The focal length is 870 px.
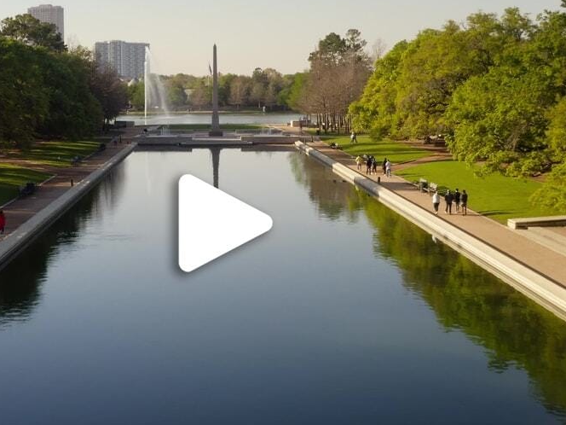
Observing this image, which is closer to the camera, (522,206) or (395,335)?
(395,335)

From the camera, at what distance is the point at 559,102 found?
40.5m

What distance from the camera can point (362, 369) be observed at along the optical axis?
2166 cm

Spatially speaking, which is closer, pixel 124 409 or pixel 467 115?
pixel 124 409

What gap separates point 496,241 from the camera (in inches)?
1449

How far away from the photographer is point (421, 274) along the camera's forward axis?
32812 millimetres

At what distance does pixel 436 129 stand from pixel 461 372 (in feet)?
171

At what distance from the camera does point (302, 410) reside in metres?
18.8

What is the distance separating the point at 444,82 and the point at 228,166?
19.3 m

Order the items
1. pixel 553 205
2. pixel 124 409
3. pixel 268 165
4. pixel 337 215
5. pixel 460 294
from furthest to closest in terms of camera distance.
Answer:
pixel 268 165
pixel 337 215
pixel 553 205
pixel 460 294
pixel 124 409

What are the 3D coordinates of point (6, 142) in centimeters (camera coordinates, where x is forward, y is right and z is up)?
(7006, -2270, 572)

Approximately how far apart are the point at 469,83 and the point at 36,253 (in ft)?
99.3

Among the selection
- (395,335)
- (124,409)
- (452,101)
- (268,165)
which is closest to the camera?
(124,409)

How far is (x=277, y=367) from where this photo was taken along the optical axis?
71.3ft

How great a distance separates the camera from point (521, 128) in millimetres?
43488

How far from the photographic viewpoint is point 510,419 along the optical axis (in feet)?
61.2

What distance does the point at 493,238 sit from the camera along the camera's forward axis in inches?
1475

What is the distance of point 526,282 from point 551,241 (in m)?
6.42

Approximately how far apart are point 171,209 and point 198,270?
16.6 m

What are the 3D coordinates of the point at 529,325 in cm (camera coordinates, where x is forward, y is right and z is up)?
(2578, 716, -329)

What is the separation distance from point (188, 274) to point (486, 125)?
19.5 meters

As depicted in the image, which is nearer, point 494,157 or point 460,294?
point 460,294

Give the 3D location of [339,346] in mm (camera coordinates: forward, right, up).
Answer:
(23540, 1522, -3600)
